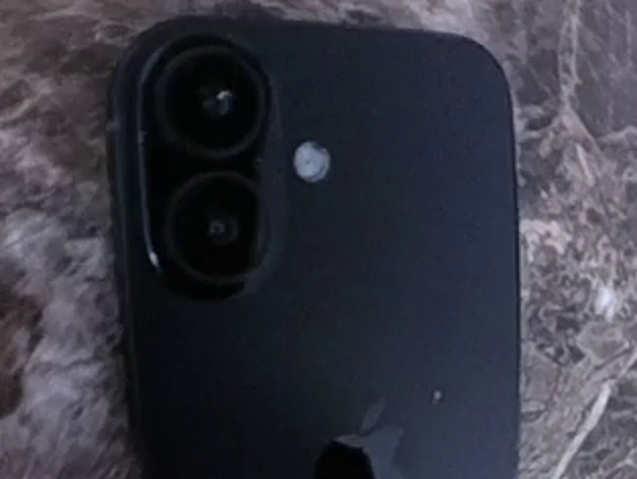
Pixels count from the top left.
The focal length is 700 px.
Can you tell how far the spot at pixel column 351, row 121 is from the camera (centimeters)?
It's 11.3 cm away.

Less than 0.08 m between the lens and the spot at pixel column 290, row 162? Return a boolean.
false

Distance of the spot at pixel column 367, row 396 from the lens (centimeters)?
Maybe 11.8 cm.

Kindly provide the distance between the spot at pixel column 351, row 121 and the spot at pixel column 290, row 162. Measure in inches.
About 0.5 in, straight-line.

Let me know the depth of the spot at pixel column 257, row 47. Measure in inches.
4.1 in from the camera.

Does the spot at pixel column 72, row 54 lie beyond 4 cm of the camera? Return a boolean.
true

